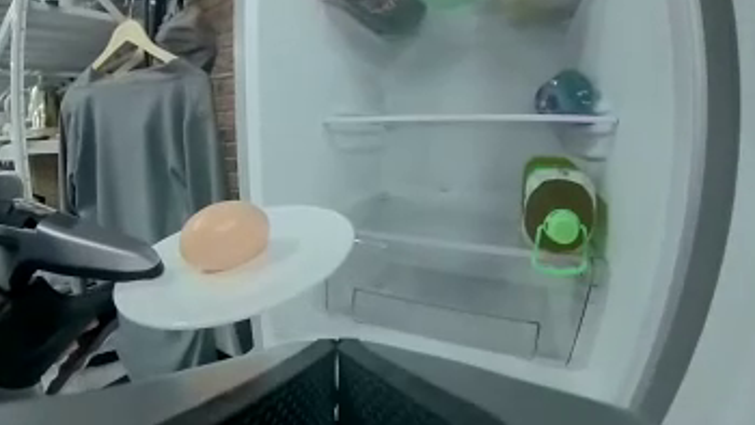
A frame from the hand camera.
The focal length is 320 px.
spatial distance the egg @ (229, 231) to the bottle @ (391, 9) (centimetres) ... 53.3
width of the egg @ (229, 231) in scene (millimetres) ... 38
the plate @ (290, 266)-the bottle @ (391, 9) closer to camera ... plate
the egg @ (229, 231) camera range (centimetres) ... 18.1
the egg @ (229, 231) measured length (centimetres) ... 5.5
